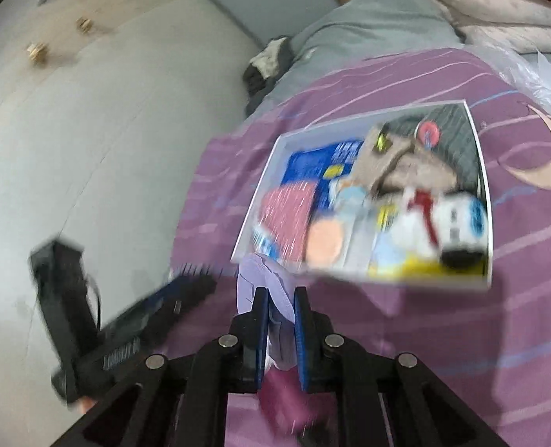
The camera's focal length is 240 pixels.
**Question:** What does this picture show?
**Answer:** A black robotic gripper holds a pale lavender item over a purple cloth, near a white box filled with assorted small items.

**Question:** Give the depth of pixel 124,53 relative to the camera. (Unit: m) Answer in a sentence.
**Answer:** I'd say 0.441m.

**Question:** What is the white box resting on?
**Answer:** The white box is resting on a purple cloth.

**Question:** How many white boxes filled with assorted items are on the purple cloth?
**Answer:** One

